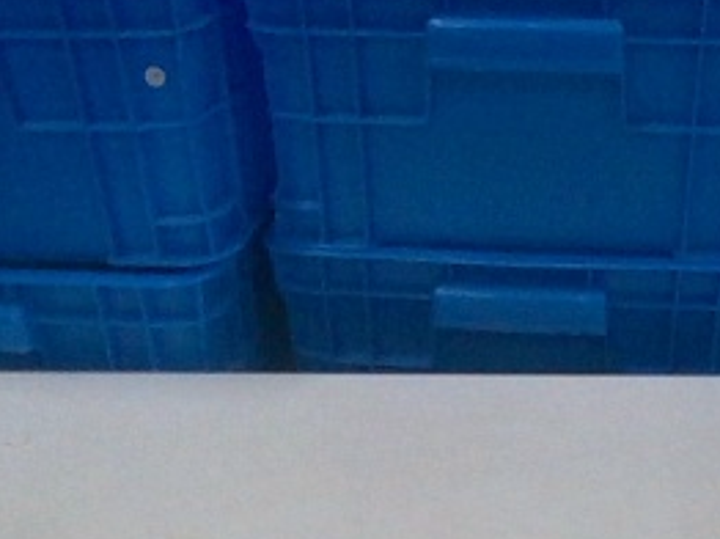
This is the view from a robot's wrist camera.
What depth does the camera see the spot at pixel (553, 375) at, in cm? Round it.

62cm.

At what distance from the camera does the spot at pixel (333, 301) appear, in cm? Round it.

69cm.

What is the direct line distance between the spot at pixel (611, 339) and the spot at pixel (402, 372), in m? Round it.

0.13m.

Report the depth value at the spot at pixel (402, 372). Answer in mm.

707mm.

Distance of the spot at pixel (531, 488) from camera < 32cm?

No.

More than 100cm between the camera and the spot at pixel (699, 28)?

No.

